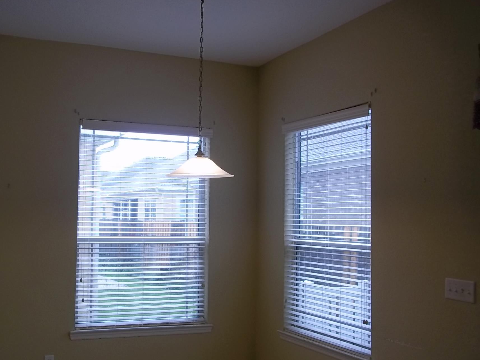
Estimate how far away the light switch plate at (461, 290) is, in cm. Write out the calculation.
Endpoints: (444, 290), (475, 290)
Physical size ≈ 17.0 cm
Size in pixels = 475 - 444 = 31 px
Focal length ≈ 600 px
Depth = focal length * physical size / size in pixels = 600 * 17.0 / 31 = 329.0 cm
